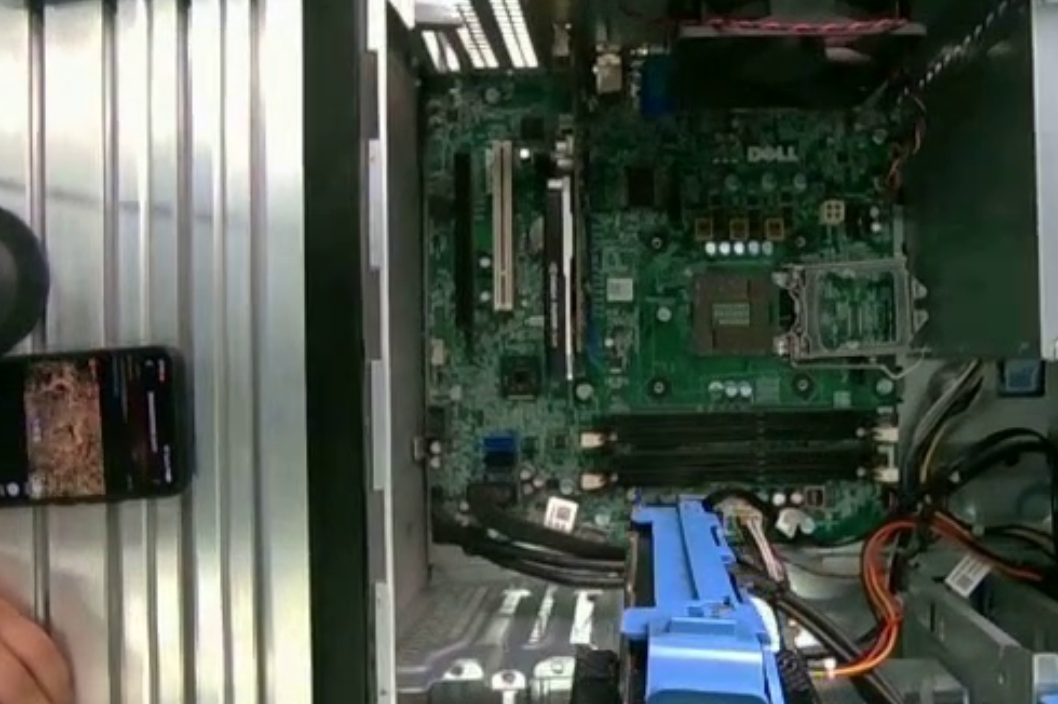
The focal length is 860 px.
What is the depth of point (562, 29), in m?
0.38
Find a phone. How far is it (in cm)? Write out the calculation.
Location: (83, 426)
Endpoints: (64, 352), (72, 501)
Span in the image = √((72 − 64)² + (501 − 352)²) = 149 px
Actual span ≈ 7.8 cm
Depth = focal length × actual span ÷ span in the image = 860 × 7.8 ÷ 149 = 45.0 cm
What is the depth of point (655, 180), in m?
0.45
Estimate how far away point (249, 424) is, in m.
0.46
